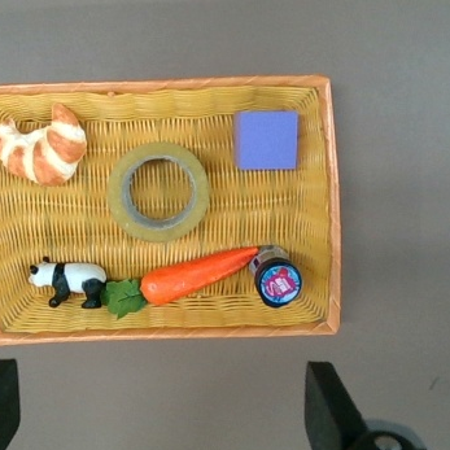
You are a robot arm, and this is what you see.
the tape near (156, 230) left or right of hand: Left.
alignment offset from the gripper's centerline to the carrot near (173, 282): 14 mm to the left, 66 mm down.
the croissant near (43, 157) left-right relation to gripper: Left.
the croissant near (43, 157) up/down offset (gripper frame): 77 mm up.
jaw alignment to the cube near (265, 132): 85 mm to the right, 103 mm up.
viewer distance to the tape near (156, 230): 558 mm.
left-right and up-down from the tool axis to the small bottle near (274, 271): 94 mm to the right, 41 mm down.
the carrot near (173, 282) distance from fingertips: 418 mm.
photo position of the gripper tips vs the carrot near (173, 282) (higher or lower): Lower.
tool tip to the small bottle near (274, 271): 374 mm.
